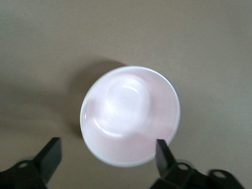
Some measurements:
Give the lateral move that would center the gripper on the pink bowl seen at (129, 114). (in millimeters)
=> Right 23 mm
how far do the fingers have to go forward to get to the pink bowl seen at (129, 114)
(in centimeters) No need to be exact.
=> 7 cm
